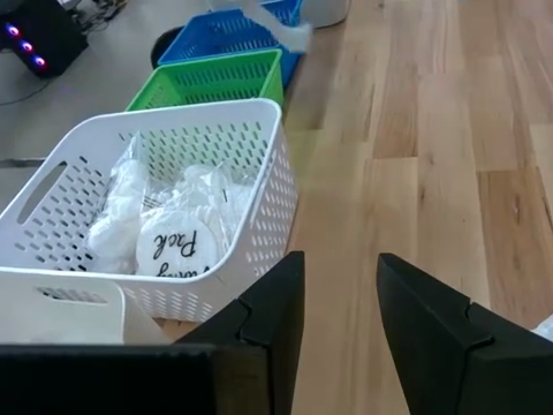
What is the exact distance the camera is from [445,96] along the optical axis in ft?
1.12

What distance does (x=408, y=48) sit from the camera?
409 millimetres

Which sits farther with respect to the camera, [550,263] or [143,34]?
[143,34]

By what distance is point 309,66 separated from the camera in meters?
0.45

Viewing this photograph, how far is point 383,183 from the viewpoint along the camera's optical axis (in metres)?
0.30

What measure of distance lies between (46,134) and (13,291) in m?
2.70

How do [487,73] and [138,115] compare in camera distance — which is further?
[487,73]

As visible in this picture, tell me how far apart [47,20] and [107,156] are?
3556 mm

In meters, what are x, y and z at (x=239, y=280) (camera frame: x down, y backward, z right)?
(0.041, -0.210, -0.020)

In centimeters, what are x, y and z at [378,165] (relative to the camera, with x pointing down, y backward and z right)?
(-3.6, -31.2, 8.7)

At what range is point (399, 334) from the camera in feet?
0.28

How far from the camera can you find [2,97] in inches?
124.65

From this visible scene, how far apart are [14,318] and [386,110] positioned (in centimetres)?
34.3

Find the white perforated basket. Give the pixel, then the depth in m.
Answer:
[158,219], 0.266 m

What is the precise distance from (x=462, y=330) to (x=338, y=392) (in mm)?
174

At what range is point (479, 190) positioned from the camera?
26.4cm

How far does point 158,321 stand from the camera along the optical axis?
0.923ft

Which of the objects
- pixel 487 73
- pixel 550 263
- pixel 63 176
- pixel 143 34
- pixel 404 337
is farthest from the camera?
pixel 143 34
